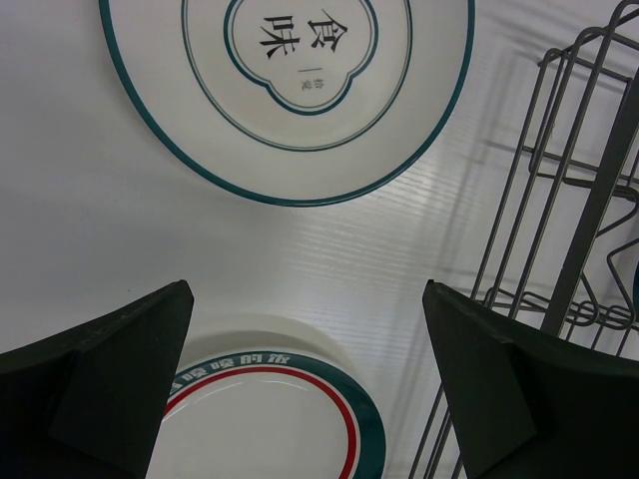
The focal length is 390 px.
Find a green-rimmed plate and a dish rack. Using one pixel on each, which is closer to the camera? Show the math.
Green-rimmed plate: pixel (301, 102), depth ≈ 23.1 cm
Dish rack: pixel (609, 182), depth ≈ 17.2 cm
Depths: 17.2 < 23.1
Answer: dish rack
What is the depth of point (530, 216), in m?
0.294
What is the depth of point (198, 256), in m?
0.242
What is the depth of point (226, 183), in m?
0.218
